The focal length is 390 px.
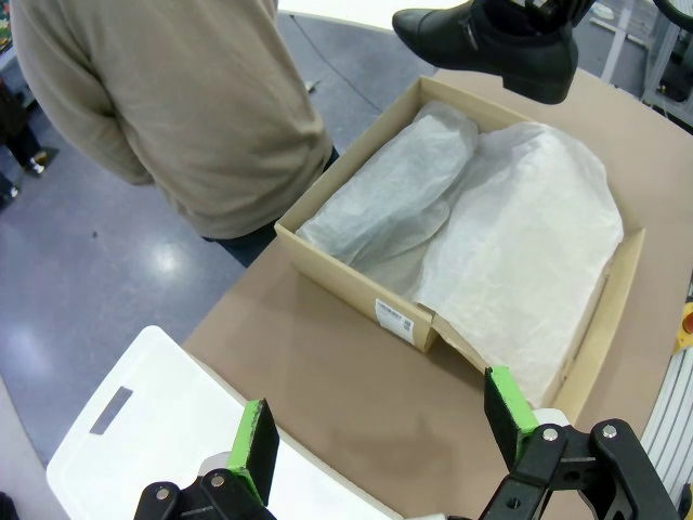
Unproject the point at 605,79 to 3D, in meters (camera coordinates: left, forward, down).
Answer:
(-1.586, 1.843, -1.140)

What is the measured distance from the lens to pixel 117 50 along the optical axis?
14.64 inches

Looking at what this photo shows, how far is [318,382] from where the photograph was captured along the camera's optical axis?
483mm

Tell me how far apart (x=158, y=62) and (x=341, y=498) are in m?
0.58

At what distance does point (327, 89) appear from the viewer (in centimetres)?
204.5

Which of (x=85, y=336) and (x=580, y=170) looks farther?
(x=85, y=336)

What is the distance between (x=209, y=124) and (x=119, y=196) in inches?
74.96

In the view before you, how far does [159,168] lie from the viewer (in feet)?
1.83

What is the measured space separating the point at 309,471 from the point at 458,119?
528 millimetres

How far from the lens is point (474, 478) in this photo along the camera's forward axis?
40.4 cm

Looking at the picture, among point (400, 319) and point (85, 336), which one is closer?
point (400, 319)

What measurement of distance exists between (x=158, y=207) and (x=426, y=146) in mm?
1836

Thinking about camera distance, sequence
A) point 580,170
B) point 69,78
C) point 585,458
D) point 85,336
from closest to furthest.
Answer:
point 585,458 < point 69,78 < point 580,170 < point 85,336

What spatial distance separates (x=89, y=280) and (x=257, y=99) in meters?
1.80

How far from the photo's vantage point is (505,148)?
50.2 cm

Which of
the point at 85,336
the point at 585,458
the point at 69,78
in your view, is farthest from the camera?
the point at 85,336

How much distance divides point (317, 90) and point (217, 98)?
1.73 metres

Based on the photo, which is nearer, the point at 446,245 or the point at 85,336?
the point at 446,245

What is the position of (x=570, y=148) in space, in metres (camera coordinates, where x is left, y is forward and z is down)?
(-0.306, 0.462, -0.160)

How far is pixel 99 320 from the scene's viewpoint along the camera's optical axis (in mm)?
1685

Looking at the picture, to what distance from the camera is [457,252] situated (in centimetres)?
41.0

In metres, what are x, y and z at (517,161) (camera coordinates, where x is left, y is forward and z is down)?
(-0.216, 0.456, -0.132)

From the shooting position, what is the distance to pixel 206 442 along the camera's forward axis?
452 millimetres
